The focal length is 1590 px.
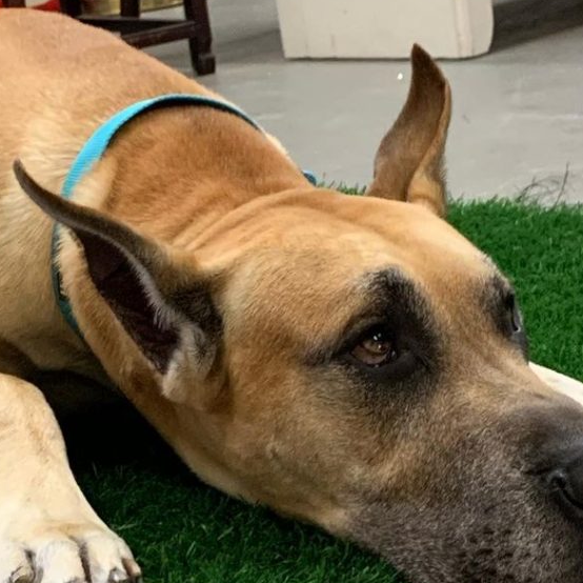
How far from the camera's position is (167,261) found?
1.65 metres

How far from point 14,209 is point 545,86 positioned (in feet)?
8.07

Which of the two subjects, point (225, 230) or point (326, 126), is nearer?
point (225, 230)

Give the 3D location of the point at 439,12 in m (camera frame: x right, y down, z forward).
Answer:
(0.43, -0.82, 4.69)

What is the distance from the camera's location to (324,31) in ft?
16.6

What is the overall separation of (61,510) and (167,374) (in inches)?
7.4

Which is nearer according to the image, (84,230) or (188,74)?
(84,230)

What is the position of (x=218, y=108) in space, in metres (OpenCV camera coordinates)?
(-0.10, -0.24, 2.07)

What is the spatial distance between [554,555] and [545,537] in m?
0.02

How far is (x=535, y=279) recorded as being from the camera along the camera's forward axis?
8.41 ft

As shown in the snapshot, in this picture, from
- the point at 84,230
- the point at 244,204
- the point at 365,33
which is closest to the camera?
the point at 84,230

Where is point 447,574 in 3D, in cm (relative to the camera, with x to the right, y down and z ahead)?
(15, 27, 156)

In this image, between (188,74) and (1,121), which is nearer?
(1,121)

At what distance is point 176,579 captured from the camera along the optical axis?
5.44ft

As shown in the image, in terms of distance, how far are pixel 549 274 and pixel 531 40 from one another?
7.98ft

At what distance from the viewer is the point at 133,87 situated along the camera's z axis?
2112 mm

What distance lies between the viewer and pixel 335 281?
5.34 ft

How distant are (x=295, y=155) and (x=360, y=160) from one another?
7.7 inches

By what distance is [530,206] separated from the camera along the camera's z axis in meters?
2.99

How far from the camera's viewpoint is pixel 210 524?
1779 mm

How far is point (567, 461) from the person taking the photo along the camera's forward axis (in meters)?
1.48

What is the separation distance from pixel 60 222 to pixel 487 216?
1544 mm

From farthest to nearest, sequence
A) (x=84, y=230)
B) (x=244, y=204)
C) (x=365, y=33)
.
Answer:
(x=365, y=33)
(x=244, y=204)
(x=84, y=230)
